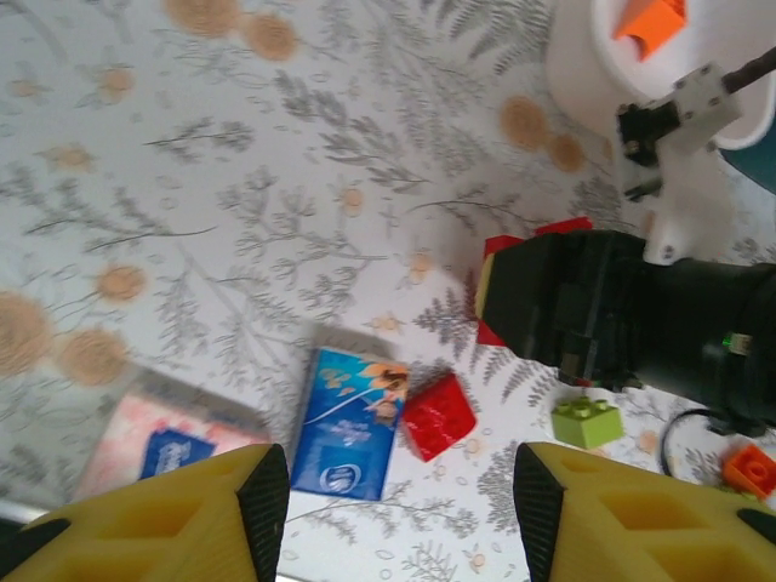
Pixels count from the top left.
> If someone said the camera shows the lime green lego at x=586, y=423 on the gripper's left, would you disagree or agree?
disagree
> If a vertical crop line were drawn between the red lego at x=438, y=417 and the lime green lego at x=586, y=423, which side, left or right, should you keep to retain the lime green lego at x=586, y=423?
right
